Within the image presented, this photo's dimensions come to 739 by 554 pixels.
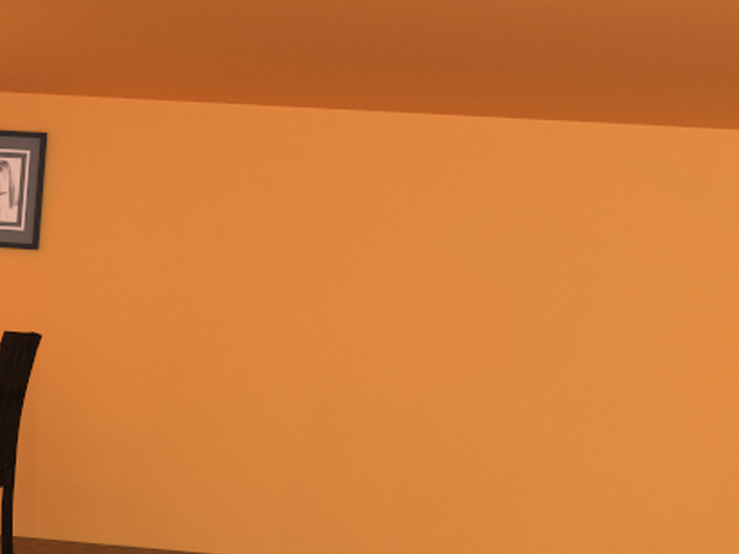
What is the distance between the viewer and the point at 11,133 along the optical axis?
20.1 feet

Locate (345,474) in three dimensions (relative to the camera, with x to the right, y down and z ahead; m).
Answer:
(-0.09, 0.74, 5.97)

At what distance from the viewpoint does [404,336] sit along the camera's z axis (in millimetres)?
5974

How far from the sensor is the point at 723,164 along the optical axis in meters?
5.89

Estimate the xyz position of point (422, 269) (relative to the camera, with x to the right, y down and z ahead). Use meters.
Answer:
(0.20, -0.03, 5.98)

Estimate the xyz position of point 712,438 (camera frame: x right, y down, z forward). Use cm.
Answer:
(125, 59, 585)

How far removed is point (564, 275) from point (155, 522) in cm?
181

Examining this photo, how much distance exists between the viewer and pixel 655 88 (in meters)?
5.12

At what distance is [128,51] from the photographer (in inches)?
199

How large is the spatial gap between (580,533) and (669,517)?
0.33 m

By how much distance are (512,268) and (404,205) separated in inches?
18.4

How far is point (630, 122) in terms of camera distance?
589cm

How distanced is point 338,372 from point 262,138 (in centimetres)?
93

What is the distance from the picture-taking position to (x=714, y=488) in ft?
19.2

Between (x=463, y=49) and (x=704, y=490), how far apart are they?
2.10 m

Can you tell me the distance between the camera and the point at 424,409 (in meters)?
5.96

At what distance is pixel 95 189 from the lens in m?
6.12

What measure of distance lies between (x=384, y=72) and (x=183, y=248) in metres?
1.32
